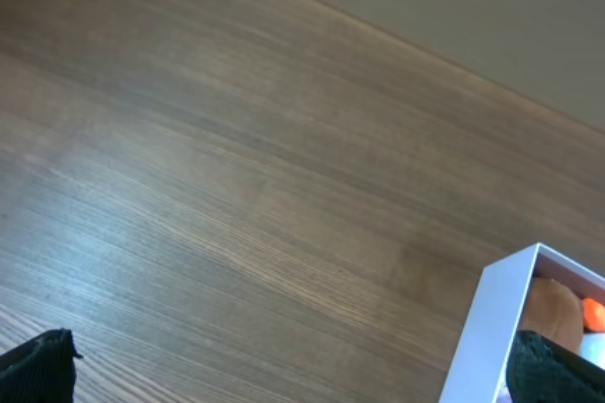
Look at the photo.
Query: Relative to my gripper, is the brown plush on the left or the right?
Result: right
Query: What's the camera's distance to the brown plush in millimeters?
Result: about 394mm
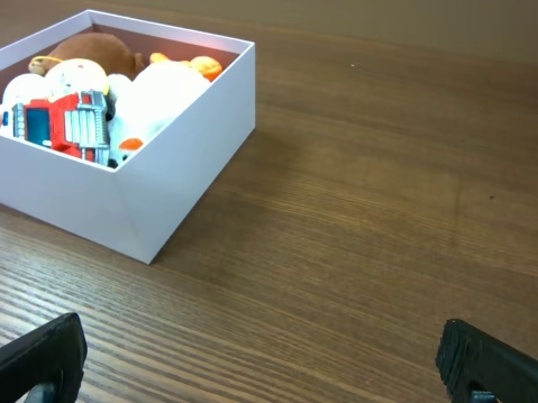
Query: Relative to my gripper, is the brown plush on the left or the right?
Result: left
Query: What's the camera's distance to the brown plush in millimeters?
Result: about 330mm
